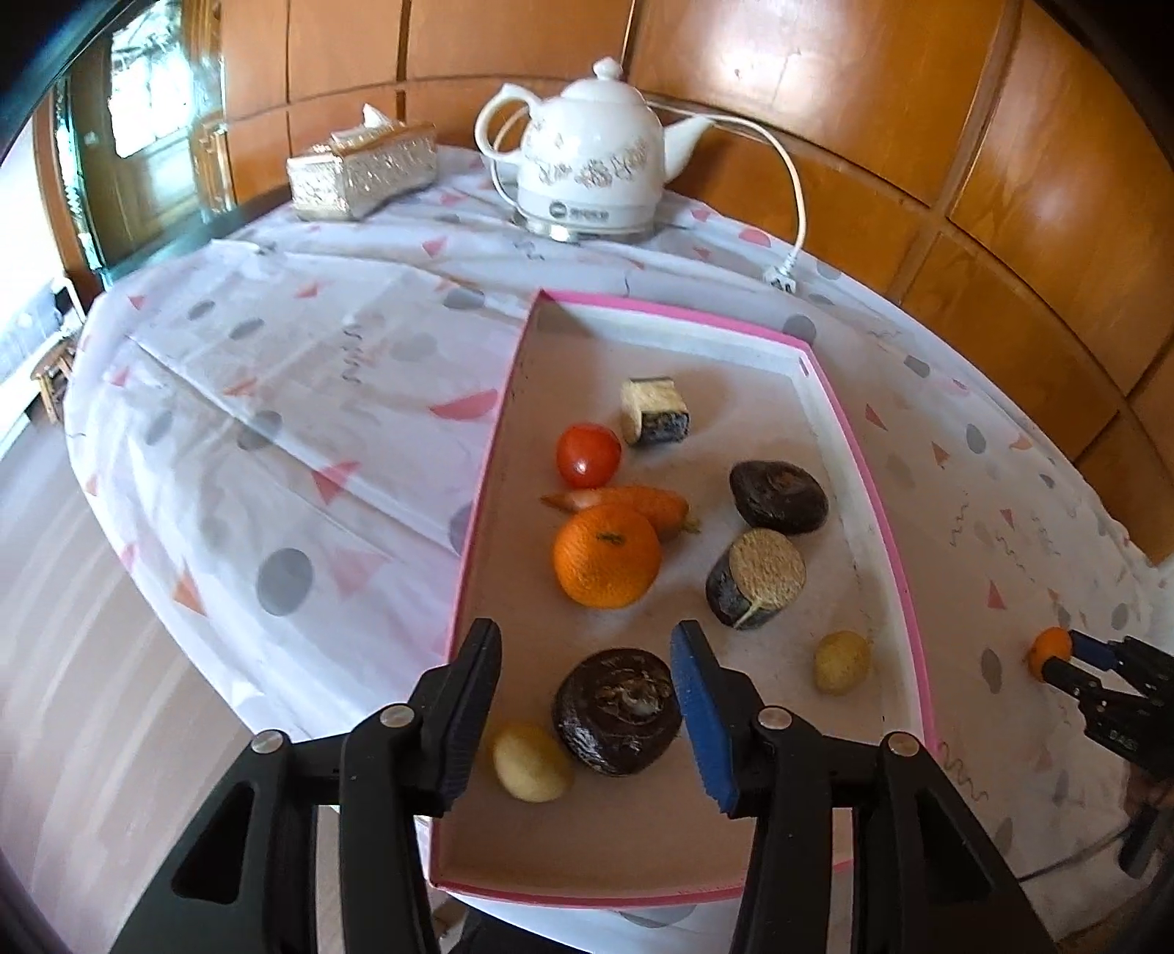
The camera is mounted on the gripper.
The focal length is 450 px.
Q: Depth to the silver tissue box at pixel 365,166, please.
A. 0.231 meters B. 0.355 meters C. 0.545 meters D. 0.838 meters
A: B. 0.355 meters
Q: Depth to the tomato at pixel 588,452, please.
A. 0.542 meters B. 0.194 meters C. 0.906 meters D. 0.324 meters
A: B. 0.194 meters
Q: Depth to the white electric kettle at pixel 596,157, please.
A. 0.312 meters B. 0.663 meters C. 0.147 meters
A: A. 0.312 meters
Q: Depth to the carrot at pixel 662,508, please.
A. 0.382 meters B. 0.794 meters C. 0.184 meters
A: C. 0.184 meters
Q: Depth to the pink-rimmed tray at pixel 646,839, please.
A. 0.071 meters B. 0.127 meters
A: B. 0.127 meters
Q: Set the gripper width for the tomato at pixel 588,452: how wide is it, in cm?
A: 2.8 centimeters
